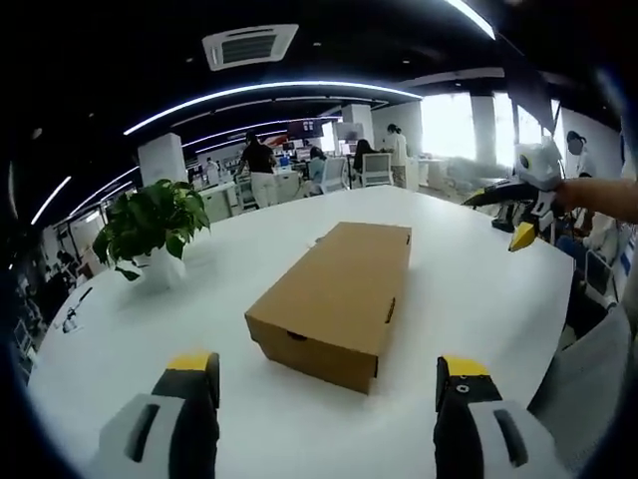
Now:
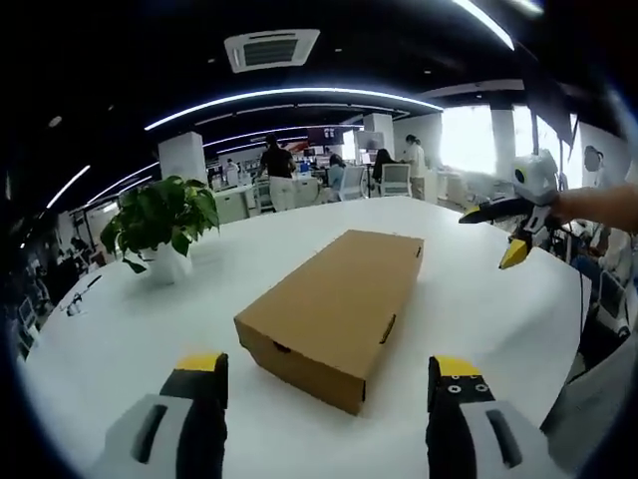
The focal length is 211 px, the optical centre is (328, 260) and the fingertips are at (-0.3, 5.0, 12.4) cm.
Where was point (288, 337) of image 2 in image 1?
[301, 326]
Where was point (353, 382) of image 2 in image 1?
[365, 361]
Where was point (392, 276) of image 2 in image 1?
[387, 264]
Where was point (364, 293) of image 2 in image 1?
[363, 281]
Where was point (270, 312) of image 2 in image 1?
[279, 306]
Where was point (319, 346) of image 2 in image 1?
[331, 332]
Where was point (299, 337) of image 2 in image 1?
[311, 326]
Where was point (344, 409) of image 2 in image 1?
[354, 389]
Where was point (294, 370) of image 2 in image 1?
[305, 358]
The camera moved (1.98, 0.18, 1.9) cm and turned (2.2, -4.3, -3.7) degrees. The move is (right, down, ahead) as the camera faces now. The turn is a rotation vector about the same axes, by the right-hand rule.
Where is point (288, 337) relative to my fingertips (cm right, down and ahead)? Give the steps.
In image 1: (301, 326)
Lens distortion: small
Corrected for the turn = (301, 326) rotated by (-2.2, 4.3, 3.7) degrees = (312, 333)
Parallax in x = 312 - 288 = 24 px
Pixels from centre = 312 - 328 = -16 px
Depth = (focal length * move right - pixels from centre * move ahead) / parallax = (211 * 1.98 - (-16) * 1.9) / 24 = (417.78 - (-30.4)) / 24 = 448.18 / 24 = 18.7 cm
Right of the camera: about -3.8 cm
Down from the camera: about 7.3 cm
From the fingertips = (right, down, depth) - fingertips = (-3.8, 7.3, 18.7) - (-0.3, 5.0, 12.4) = (-3.5, 2.3, 6.3) cm
Between the fingers? no
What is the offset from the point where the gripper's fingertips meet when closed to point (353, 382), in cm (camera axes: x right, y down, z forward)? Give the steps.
In image 1: (365, 361)
Lens distortion: noticeable, but triangulation still works here
Corrected for the turn = (365, 361) rotated by (-2.2, 4.3, 3.7) degrees = (375, 376)
Parallax in x = 375 - 353 = 22 px
Pixels from centre = 375 - 328 = 47 px
Depth = (focal length * move right - pixels from centre * move ahead) / parallax = (211 * 1.98 - 47 * 1.9) / 22 = (417.78 - 89.3) / 22 = 328.48 / 22 = 14.9 cm
Right of the camera: about 2.0 cm
Down from the camera: about 9.9 cm
From the fingertips = (right, down, depth) - fingertips = (2.0, 9.9, 14.9) - (-0.3, 5.0, 12.4) = (2.3, 4.9, 2.5) cm
Between the fingers? no
